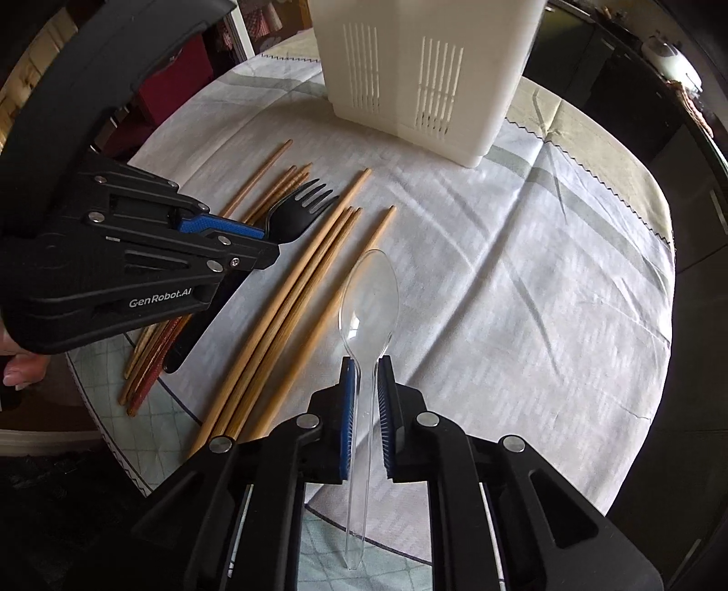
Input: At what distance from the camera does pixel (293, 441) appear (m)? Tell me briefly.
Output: Depth: 0.069 m.
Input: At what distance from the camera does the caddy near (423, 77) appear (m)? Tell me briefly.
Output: Depth: 0.127 m.
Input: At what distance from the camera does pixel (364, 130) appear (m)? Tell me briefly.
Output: Depth: 0.198 m.
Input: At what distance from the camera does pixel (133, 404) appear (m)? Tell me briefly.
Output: Depth: 0.144 m.
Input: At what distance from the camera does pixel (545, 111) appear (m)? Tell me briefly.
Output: Depth: 0.206 m.
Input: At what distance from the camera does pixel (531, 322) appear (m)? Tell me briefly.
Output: Depth: 0.150 m.
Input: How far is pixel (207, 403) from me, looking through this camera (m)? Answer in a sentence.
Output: The depth is 0.149 m.
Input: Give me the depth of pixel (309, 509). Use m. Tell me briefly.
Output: Around 0.129 m.
